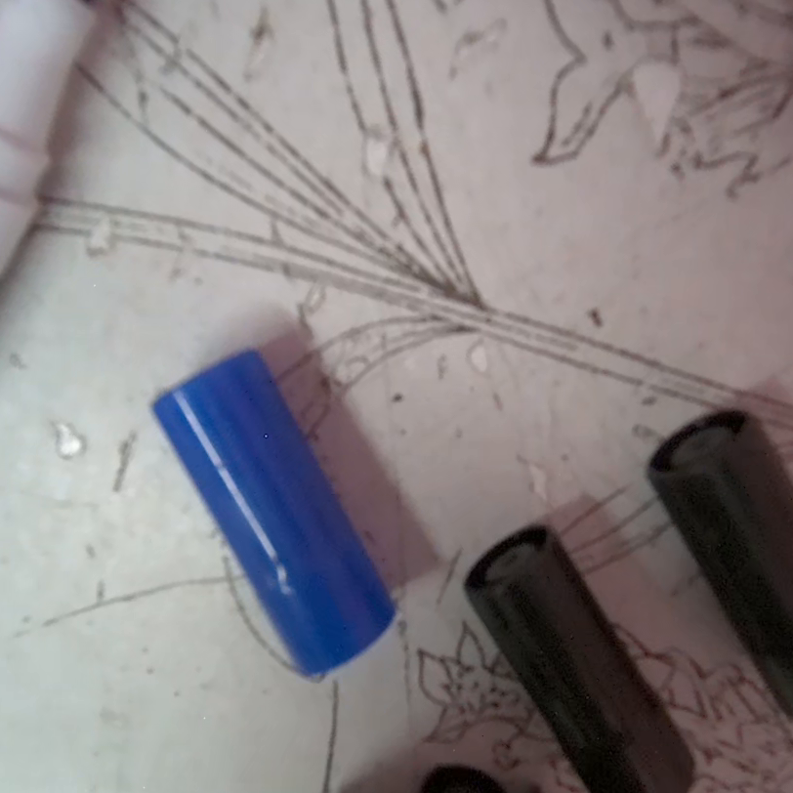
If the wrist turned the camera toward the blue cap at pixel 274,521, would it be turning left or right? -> left
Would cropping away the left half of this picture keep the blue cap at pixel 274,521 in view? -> no
